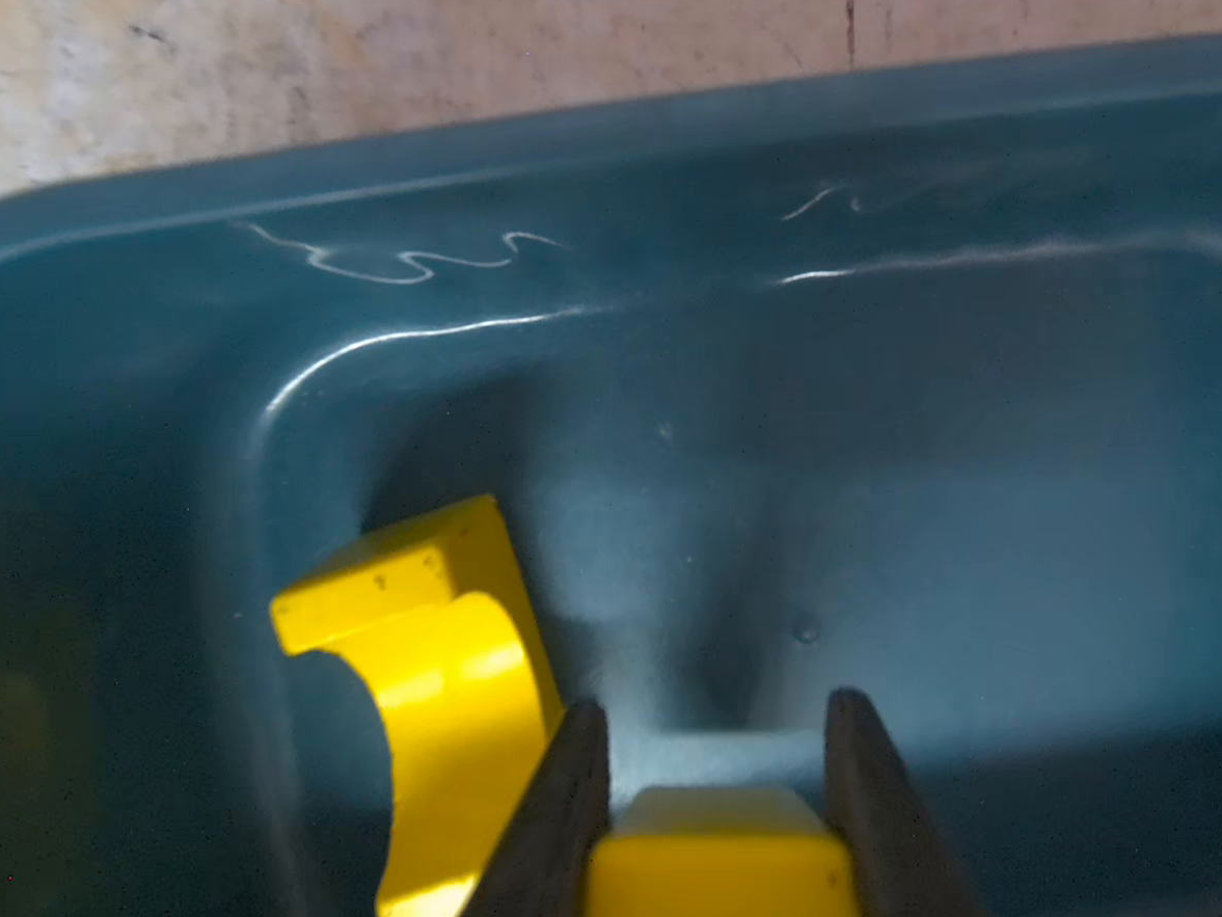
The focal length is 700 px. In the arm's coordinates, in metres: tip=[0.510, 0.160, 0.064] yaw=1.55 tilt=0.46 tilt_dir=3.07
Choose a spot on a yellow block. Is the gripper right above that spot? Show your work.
Yellow block: pixel (716, 901)
Where the gripper would land: (713, 758)
Gap right in the picture ~ -0.001 m
Gap up in the picture ~ -0.002 m
Picture right, in the arm's axes = (cos(yaw), sin(yaw)) = (cos(1.55), sin(1.55)) = (0.021, 1.000)
Picture up, in the arm's axes = (-sin(yaw), cos(yaw)) = (-1.000, 0.021)
Move = gap right * picture right + gap up * picture up = -0.001 * (0.021, 1.000) + (-0.002) * (-1.000, 0.021) = (0.002, -0.001) m
Goal = tip + move = (0.510, 0.160) + (0.002, -0.001) = (0.512, 0.159) m
Length of the move = sqrt(0.002**2 + (-0.001)**2) = 0.002 m
Lined up (within 0.02 m)? 0.002 < 0.02, so yes
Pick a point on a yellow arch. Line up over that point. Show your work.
Yellow arch: pixel (441, 683)
Where the gripper would land: (713, 758)
Gap right in the picture ~ -0.044 m
Gap up in the picture ~ 0.001 m
Picture right, in the arm's axes = (cos(yaw), sin(yaw)) = (cos(1.55), sin(1.55)) = (0.021, 1.000)
Picture up, in the arm's axes = (-sin(yaw), cos(yaw)) = (-1.000, 0.021)
Move = gap right * picture right + gap up * picture up = -0.044 * (0.021, 1.000) + 0.001 * (-1.000, 0.021) = (-0.002, -0.044) m
Goal = tip + move = (0.510, 0.160) + (-0.002, -0.044) = (0.508, 0.116) m
Length of the move = sqrt((-0.002)**2 + (-0.044)**2) = 0.044 m
Lined up already (within 0.02 m)? 0.044 >= 0.02, so no
